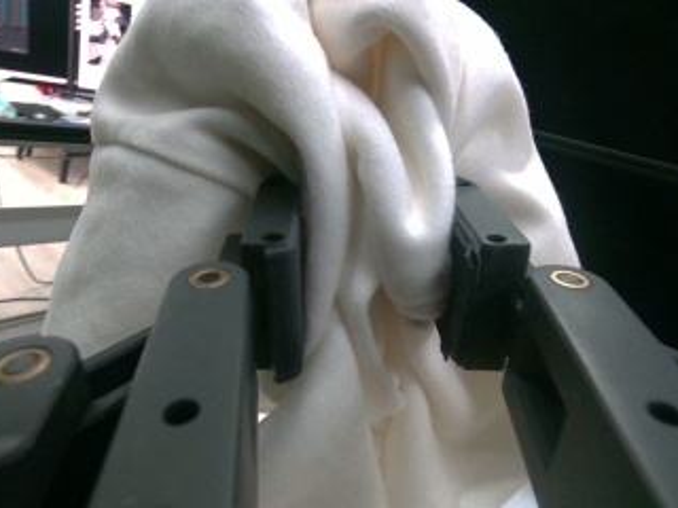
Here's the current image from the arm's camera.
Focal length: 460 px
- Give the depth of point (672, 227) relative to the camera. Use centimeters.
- 115.1cm
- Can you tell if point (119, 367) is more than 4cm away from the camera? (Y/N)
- Y
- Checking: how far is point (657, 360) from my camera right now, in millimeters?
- 64mm
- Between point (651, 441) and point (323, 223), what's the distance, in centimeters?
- 6.3cm
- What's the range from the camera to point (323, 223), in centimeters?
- 9.4cm
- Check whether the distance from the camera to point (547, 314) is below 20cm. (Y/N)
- Y
